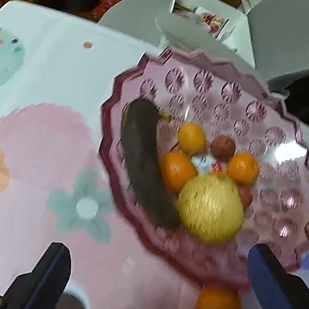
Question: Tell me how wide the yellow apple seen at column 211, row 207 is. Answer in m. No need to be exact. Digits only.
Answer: 0.06

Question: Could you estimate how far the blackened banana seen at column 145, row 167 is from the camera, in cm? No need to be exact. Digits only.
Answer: 22

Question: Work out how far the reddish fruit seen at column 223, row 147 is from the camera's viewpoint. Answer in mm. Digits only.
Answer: 330

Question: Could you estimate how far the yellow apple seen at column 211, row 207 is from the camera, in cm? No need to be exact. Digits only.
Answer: 22

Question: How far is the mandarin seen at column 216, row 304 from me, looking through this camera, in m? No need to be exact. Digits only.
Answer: 0.24

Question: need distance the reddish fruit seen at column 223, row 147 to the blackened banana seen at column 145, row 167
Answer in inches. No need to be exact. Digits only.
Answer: 6

